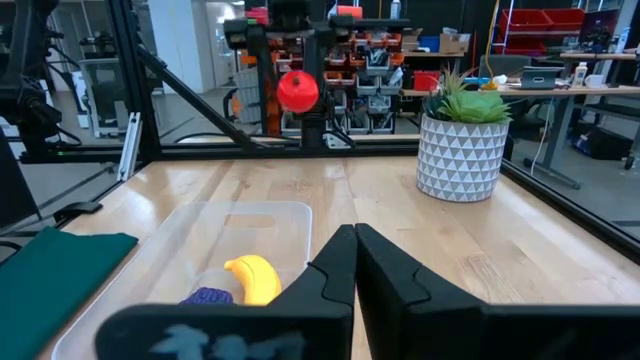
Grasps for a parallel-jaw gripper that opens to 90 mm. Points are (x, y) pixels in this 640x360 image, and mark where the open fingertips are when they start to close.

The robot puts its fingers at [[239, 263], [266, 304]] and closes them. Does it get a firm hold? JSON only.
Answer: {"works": false, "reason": "finger_hits_object"}

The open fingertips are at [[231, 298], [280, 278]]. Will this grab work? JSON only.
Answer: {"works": true}

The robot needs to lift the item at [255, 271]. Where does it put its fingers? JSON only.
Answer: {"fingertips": [[214, 297], [302, 286]]}

